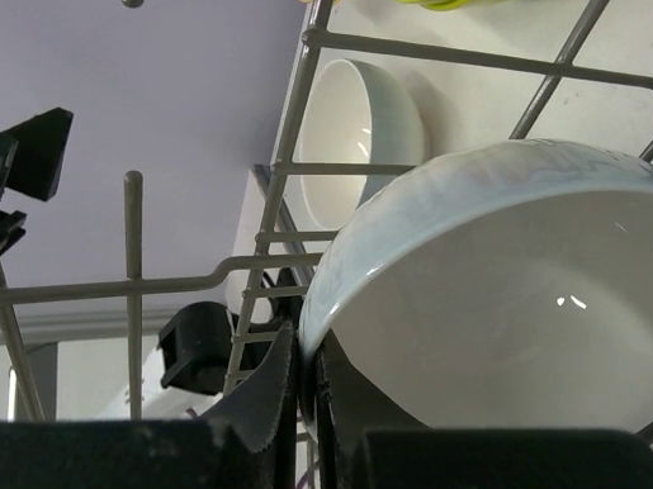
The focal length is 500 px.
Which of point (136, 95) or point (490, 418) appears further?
point (136, 95)

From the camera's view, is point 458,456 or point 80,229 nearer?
point 458,456

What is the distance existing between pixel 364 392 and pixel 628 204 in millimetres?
96

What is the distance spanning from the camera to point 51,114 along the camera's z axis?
1.195ft

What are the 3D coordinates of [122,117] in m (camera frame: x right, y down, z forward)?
(-0.259, -0.161, 0.627)

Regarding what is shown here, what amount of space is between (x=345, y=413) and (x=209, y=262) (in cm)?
78.2

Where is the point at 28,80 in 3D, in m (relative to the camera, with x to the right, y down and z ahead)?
(-0.342, -0.188, 0.564)

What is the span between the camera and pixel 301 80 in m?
0.13

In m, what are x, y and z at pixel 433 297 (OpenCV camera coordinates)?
(0.036, 0.018, 0.168)

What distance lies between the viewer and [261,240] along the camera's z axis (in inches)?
6.42

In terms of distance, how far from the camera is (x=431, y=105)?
34.5cm

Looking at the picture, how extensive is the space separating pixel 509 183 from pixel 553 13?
0.647 feet

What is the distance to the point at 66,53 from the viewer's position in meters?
0.56

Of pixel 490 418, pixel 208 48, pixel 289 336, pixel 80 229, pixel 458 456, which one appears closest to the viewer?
pixel 458 456

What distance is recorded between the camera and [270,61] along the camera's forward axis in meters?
0.64

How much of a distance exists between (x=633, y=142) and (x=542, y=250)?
0.09m

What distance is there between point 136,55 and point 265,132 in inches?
7.71

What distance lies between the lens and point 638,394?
153 mm

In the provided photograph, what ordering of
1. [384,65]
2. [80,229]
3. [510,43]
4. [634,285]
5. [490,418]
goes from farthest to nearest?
[80,229]
[384,65]
[510,43]
[490,418]
[634,285]

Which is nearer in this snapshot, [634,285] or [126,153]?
[634,285]

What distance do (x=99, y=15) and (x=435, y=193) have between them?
56.9 centimetres

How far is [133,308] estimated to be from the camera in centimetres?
15.3

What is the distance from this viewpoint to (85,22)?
544 millimetres
